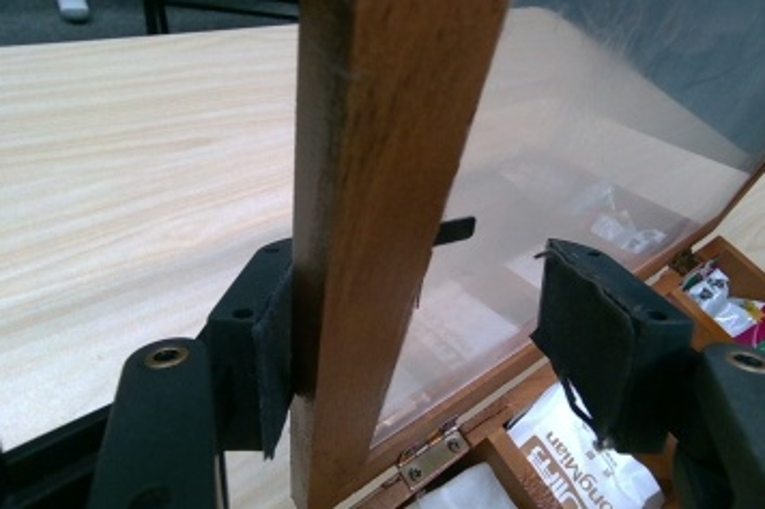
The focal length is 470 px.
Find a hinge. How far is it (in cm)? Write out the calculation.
Position in the image: (428, 458)
Edges: (403, 476), (461, 435)
Span in pixels = sqrt((461 - 403)**2 + (476 - 435)**2) = 71 px
True span ~ 2.3 cm
Depth = focal length * true span / span in pixels = 470 * 2.3 / 71 = 15.2 cm
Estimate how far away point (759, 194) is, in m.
0.405
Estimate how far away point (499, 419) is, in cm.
15.6
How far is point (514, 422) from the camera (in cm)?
16.2
